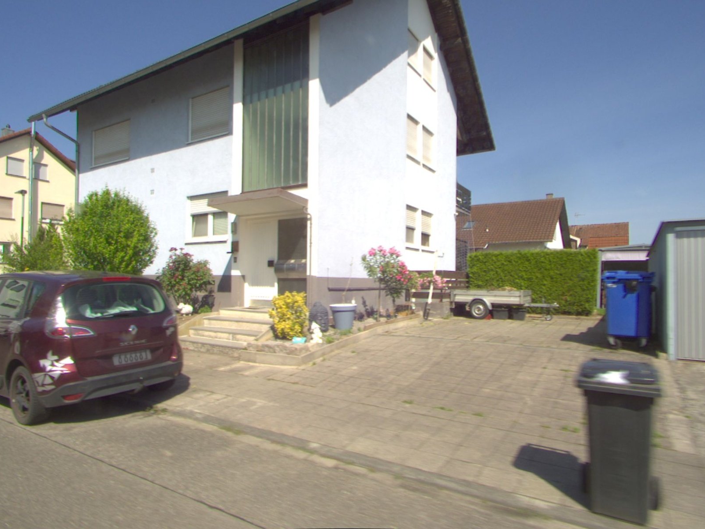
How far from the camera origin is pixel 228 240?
38.3 ft

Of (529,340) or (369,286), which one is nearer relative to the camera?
(529,340)

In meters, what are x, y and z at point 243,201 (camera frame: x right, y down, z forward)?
(-2.40, -1.33, 9.51)

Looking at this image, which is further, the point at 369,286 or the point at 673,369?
the point at 369,286

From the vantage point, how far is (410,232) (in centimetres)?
1429

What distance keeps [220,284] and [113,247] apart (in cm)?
324

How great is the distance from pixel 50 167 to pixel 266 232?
27.1 meters

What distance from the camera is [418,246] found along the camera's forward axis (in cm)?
1457

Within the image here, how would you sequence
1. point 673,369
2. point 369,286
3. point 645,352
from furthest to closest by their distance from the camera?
point 369,286 > point 645,352 > point 673,369

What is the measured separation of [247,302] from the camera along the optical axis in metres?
11.0

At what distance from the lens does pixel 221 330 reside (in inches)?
360

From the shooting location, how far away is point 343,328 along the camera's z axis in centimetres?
901

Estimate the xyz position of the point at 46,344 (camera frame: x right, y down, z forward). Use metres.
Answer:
(-3.21, 0.80, 4.46)

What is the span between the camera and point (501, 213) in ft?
104

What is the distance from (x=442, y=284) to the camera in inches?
444

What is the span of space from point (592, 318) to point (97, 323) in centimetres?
1254

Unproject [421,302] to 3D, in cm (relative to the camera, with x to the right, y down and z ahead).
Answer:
(210, 111, 1328)

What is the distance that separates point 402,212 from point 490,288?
12.4 ft

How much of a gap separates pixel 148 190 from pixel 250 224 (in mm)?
4817

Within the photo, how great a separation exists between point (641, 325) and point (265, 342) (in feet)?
21.5

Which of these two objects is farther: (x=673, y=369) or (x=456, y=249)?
(x=456, y=249)

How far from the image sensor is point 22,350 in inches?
176

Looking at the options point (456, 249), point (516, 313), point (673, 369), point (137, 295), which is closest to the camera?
point (137, 295)
